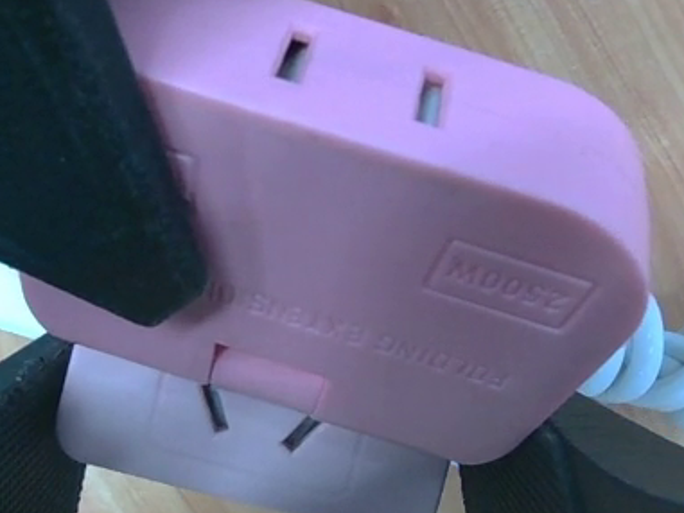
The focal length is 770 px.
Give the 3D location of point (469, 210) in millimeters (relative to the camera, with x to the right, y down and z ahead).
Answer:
(11, -4, 67)

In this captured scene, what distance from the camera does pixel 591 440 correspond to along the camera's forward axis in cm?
8.7

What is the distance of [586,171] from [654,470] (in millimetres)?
32

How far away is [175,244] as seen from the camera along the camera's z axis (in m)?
0.071

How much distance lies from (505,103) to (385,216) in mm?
15

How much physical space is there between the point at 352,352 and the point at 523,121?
0.102 feet

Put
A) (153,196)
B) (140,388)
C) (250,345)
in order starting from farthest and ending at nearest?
(140,388) → (250,345) → (153,196)

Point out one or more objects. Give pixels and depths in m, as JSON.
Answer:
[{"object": "plug", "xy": [395, 235], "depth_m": 0.070}]

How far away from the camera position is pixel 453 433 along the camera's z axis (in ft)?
0.306

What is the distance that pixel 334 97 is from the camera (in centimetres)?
6.5

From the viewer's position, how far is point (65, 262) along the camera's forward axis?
0.074 meters

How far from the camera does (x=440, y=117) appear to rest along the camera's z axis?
67mm

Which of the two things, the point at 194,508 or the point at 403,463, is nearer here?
the point at 403,463

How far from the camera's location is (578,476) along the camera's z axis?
7.9 cm

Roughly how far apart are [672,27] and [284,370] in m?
0.170

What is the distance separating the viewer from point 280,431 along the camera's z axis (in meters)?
0.110

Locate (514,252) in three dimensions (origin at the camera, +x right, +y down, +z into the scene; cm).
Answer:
(1.5, 0.0, 6.9)

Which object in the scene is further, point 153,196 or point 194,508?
point 194,508
